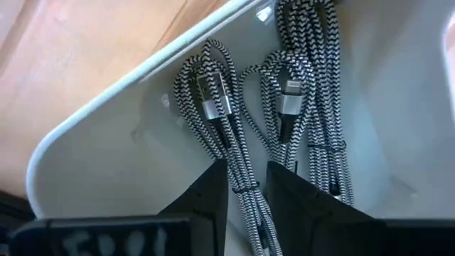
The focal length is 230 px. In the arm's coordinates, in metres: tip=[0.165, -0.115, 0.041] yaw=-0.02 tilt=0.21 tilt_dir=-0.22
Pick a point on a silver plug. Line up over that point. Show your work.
Silver plug: pixel (211, 109)
Going straight down, the gripper lands at: (238, 148)
Gap right in the picture ~ -0.014 m
Gap up in the picture ~ 0.024 m
Picture right, in the arm's axes = (cos(yaw), sin(yaw)) = (cos(-0.02), sin(-0.02)) = (1.000, -0.020)
Picture up, in the arm's axes = (-sin(yaw), cos(yaw)) = (0.020, 1.000)
Move = gap right * picture right + gap up * picture up = -0.014 * (1.000, -0.020) + 0.024 * (0.020, 1.000) = (-0.014, 0.024) m
Target = tip + move = (0.165, -0.115) + (-0.014, 0.024) = (0.151, -0.091) m
Distance to move = sqrt((-0.014)**2 + 0.024**2) = 0.028 m
Lined up before the move (within 0.02 m)? 0.028 >= 0.02, so no
